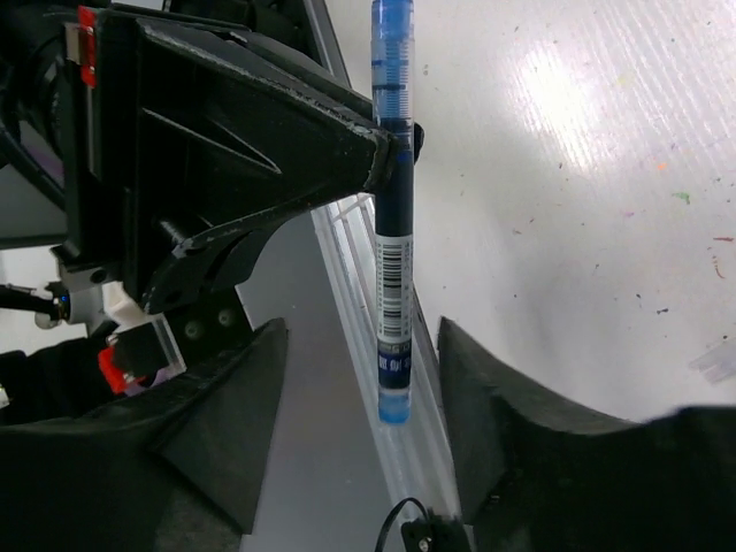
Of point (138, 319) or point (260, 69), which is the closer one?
point (260, 69)

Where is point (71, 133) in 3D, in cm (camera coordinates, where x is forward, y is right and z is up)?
(14.0, -9.5, 4.4)

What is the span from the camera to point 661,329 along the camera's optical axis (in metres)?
0.275

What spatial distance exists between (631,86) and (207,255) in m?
0.272

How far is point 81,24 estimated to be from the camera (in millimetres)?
123

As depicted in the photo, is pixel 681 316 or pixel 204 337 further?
pixel 681 316

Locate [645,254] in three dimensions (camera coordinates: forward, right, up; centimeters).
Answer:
(27.9, 16.7, 1.2)

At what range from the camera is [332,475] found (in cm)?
50.4

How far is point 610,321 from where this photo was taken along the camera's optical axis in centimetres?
29.6

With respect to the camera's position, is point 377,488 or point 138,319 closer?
point 138,319

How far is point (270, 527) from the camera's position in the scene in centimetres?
60.3

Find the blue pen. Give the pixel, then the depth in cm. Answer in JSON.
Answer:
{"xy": [393, 276], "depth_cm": 11.3}

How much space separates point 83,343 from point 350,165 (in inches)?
43.44

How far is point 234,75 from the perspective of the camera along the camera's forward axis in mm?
116

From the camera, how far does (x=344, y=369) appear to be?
0.479 m

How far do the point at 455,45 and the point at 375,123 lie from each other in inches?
12.08

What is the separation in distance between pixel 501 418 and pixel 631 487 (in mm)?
32

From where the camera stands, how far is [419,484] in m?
0.415
